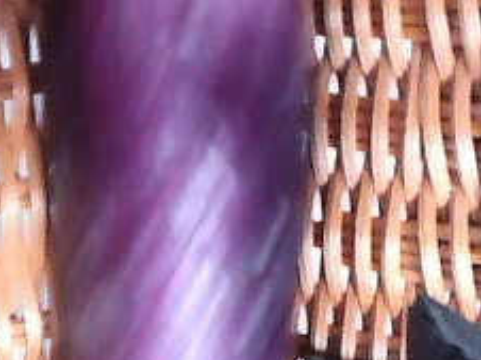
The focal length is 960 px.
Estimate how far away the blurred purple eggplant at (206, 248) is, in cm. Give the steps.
Physical span ≈ 4.5 cm
Edge pixels: (50, 248), (299, 248)
Span in pixels = 299 - 50 = 249 px
Distance from the camera = focal length × physical span / span in pixels = 960 × 4.5 / 249 = 17.3 cm
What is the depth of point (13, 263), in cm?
19.2
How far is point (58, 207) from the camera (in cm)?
17.4
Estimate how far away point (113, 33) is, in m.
0.165
